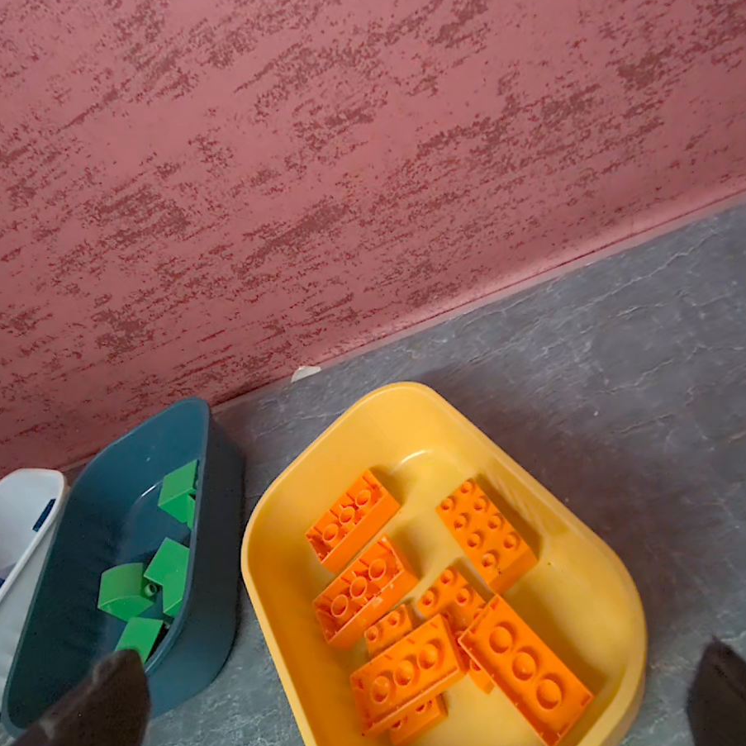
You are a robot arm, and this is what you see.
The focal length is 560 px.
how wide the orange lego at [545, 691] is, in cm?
about 3.1 cm
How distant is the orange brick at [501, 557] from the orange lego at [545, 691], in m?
about 0.069 m
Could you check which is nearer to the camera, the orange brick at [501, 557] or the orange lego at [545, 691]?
the orange lego
